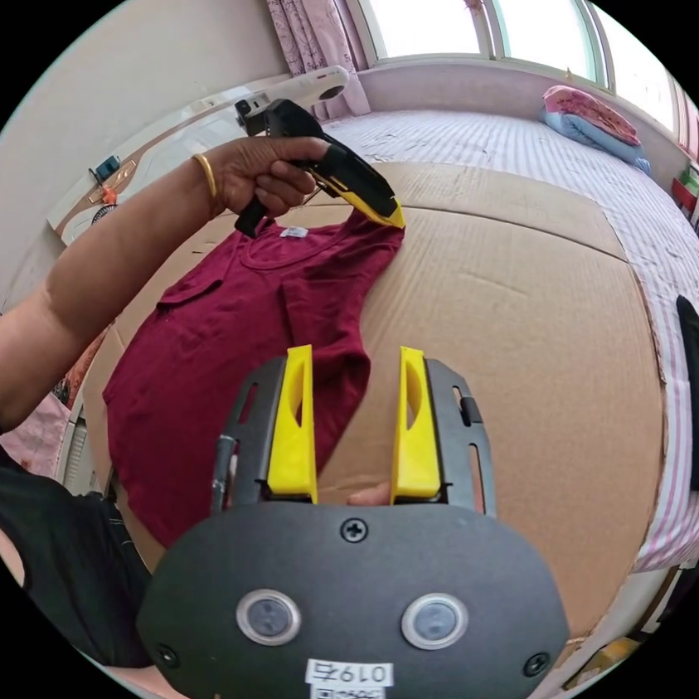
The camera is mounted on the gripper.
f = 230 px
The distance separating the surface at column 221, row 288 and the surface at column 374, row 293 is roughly 50 cm.
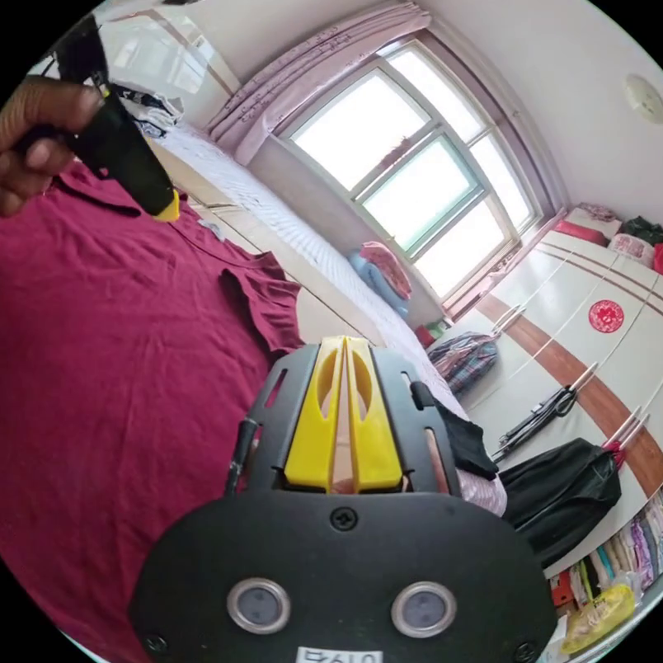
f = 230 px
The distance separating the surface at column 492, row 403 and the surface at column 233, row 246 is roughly 363 cm.
